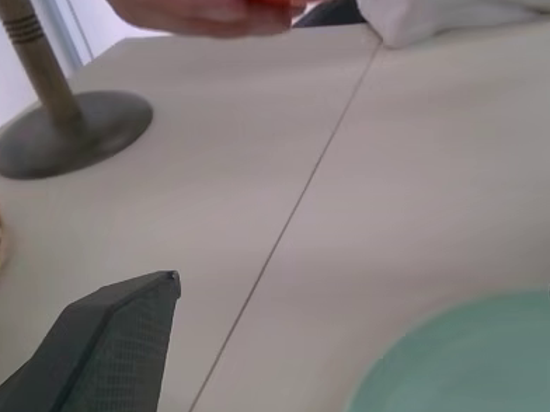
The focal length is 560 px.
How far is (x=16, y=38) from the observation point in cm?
52.1

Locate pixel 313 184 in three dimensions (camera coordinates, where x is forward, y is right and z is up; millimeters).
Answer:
(432, 31, 17)

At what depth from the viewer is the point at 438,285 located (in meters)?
0.314

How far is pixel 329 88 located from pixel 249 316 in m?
0.300

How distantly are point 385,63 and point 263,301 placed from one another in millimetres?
334

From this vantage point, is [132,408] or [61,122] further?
[61,122]

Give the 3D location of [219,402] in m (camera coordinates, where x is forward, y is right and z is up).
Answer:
(0.283, -0.029, -0.102)

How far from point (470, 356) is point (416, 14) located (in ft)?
1.502

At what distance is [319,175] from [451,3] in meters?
0.297

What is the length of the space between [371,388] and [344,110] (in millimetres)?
321

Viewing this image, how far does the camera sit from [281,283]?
34.7cm

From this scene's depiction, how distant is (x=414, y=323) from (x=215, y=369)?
0.112 meters

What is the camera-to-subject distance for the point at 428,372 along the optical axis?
257 millimetres

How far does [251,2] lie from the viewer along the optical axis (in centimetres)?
19.4

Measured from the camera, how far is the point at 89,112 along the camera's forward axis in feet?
1.984

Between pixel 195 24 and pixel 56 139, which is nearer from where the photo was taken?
pixel 195 24

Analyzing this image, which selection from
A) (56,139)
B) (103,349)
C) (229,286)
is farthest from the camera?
(56,139)

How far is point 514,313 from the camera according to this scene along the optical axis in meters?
0.270

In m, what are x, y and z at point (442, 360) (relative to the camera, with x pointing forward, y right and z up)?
(0.259, 0.082, -0.075)

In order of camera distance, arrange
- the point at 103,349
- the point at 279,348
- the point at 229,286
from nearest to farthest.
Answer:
the point at 103,349 < the point at 279,348 < the point at 229,286

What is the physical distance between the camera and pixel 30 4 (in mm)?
516

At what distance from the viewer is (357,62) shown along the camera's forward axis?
0.589m
